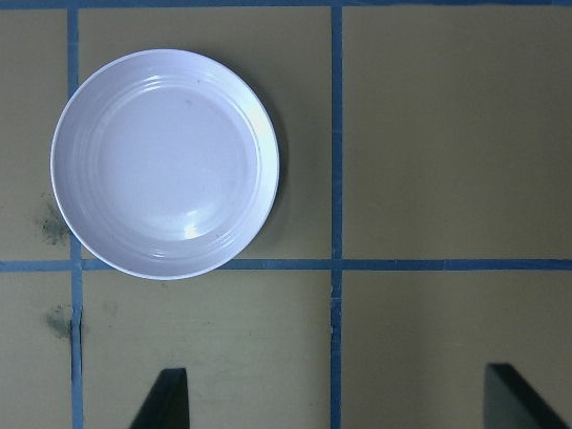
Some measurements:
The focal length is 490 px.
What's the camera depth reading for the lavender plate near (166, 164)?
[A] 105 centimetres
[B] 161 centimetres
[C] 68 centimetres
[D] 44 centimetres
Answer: [D]
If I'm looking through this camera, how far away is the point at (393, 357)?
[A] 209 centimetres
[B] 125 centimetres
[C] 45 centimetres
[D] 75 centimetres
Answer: [C]
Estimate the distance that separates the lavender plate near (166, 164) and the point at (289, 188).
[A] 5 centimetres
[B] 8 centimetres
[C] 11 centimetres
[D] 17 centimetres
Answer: [C]
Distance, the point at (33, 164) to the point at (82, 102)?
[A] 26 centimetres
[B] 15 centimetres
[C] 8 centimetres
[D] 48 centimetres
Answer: [C]
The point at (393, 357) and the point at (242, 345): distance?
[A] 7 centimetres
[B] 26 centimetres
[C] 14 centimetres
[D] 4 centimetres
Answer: [C]
